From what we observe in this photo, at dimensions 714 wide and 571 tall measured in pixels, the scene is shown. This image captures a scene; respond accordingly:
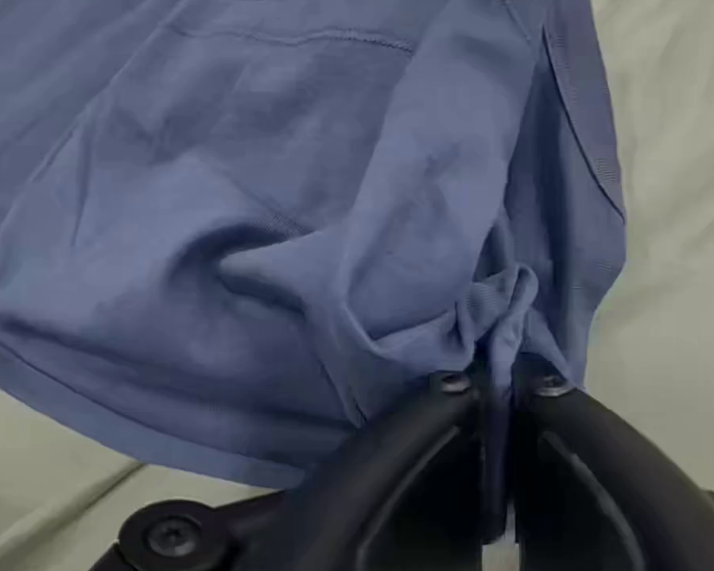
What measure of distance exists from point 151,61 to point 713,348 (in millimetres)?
221

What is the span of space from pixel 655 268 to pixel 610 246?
2.1 centimetres

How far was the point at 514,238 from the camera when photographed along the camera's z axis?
11.2 centimetres

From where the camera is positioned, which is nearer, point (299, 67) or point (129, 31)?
point (299, 67)

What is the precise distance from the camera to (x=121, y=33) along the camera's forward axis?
168 millimetres

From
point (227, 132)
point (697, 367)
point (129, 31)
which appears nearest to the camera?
point (697, 367)

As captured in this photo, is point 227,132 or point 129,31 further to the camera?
point 129,31

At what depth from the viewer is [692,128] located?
11.5 centimetres

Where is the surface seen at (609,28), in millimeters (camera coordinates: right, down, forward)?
(89, -92, 126)

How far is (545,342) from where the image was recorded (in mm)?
103

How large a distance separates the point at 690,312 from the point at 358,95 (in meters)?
0.12

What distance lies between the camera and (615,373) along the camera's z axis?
108 mm

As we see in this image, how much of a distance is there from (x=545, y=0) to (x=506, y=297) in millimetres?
110

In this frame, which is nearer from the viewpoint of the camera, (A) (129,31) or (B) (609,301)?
(B) (609,301)

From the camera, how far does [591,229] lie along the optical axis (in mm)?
105

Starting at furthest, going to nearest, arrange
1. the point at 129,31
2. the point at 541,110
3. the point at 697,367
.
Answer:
the point at 129,31
the point at 541,110
the point at 697,367

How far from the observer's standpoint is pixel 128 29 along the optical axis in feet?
0.55

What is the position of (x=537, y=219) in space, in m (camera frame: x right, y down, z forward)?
(0.047, -0.017, 0.113)

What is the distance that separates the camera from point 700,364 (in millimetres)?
103

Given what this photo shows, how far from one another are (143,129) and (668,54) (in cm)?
19.7

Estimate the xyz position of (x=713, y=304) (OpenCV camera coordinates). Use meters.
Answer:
(0.102, 0.012, 0.105)

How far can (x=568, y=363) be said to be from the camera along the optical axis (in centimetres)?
10.5
